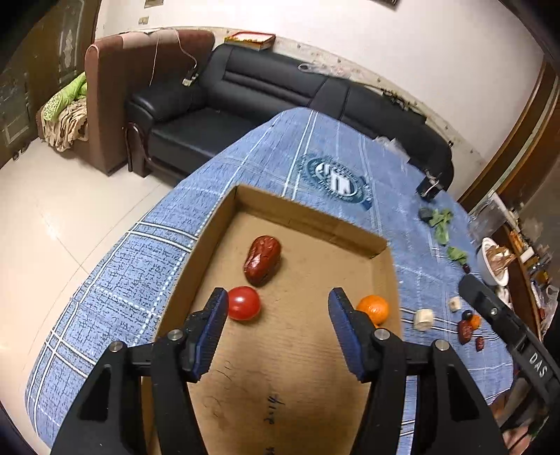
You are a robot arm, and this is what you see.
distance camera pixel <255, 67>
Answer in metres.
The distance between the lens and pixel <255, 67> is 1.049 metres.
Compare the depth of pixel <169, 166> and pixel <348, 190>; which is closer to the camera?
Between pixel <169, 166> and pixel <348, 190>, the one that comes first in depth is pixel <348, 190>.
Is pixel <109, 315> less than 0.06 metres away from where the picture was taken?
No.
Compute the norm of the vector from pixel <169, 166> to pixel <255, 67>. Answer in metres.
Pixel <255, 67> lies at a distance from pixel <169, 166> of about 0.816 metres.
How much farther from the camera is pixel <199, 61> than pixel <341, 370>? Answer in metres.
The additional distance from the camera to pixel <199, 61>, beyond pixel <341, 370>, is 0.887 metres.
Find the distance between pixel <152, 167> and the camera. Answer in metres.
The distance between the lens and pixel <152, 167> is 1.121 metres.
